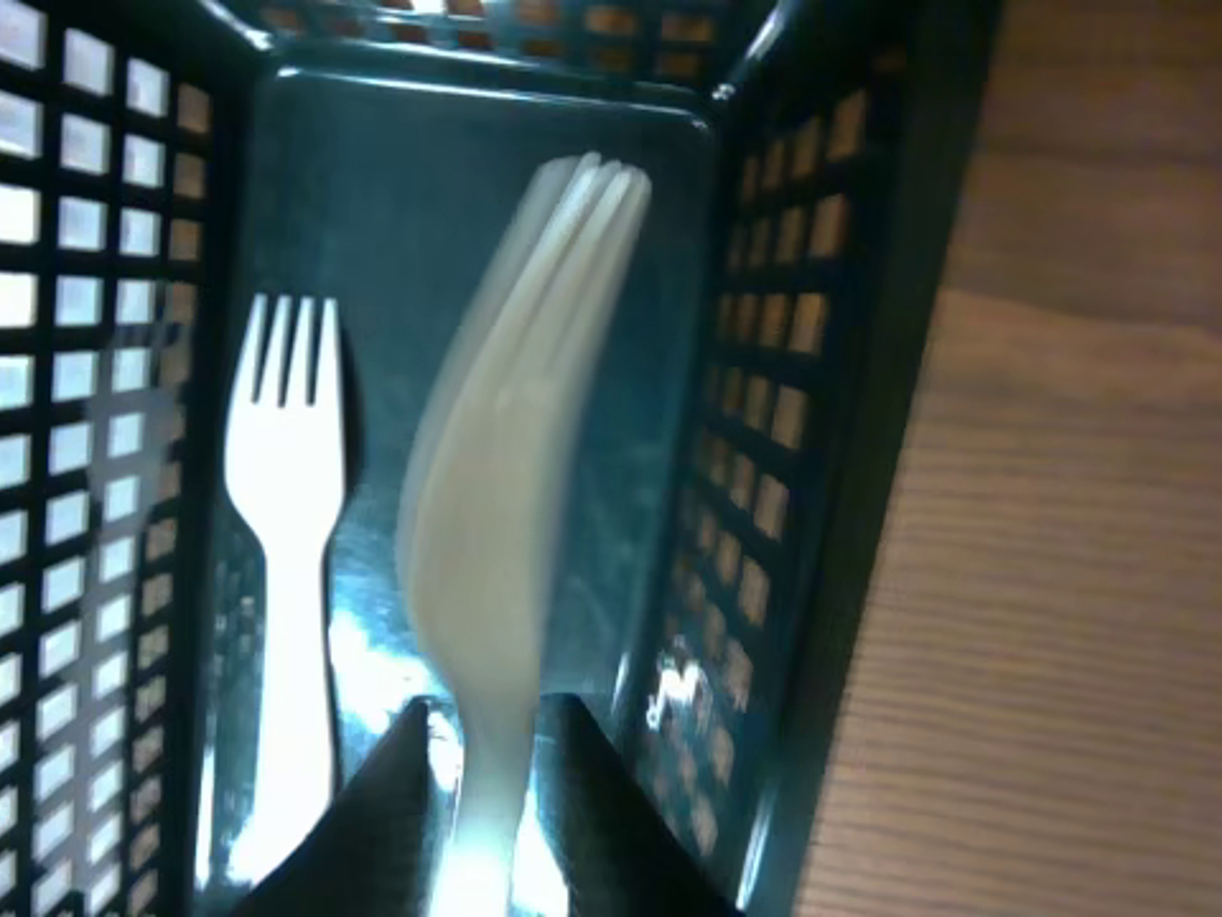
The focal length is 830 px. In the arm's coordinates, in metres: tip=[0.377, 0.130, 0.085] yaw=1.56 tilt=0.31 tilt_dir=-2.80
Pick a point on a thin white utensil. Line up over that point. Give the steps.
Thin white utensil: at (286, 424)
Going straight down, the gripper lands at: (538, 556)
Offset right in the picture ≈ -0.056 m
Offset up in the picture ≈ 0.029 m
Picture right, in the arm's axes = (cos(yaw), sin(yaw)) = (cos(1.56), sin(1.56)) = (0.011, 1.000)
Picture up, in the arm's axes = (-sin(yaw), cos(yaw)) = (-1.000, 0.011)
Move = offset right × picture right + offset up × picture up = -0.056 × (0.011, 1.000) + 0.029 × (-1.000, 0.011) = (-0.030, -0.056) m
Goal = tip + move = (0.377, 0.130) + (-0.030, -0.056) = (0.347, 0.074) m
Distance to move = √((-0.030)² + (-0.056)²) = 0.064 m
Already lined up (within 0.02 m)? 0.064 ≥ 0.02, so no
